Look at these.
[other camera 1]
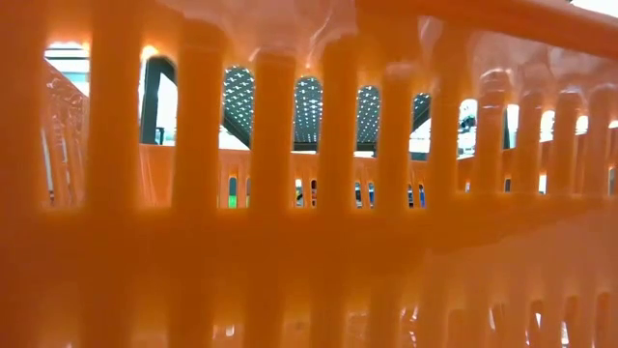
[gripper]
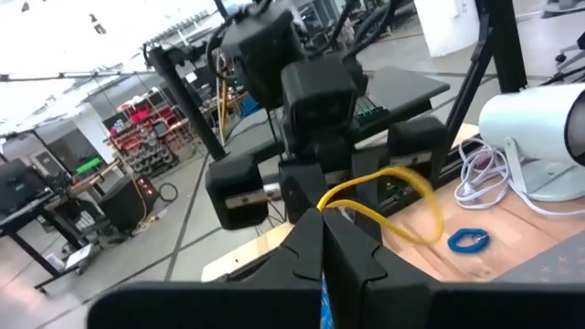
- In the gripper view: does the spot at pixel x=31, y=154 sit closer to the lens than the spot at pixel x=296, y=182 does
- no
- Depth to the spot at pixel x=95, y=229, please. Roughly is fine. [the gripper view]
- 3.8 meters
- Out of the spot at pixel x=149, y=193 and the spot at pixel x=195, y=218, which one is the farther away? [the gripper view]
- the spot at pixel x=149, y=193
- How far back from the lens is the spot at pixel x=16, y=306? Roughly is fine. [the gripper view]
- 3.4 meters
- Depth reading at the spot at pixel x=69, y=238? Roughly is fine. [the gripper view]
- 3.6 meters
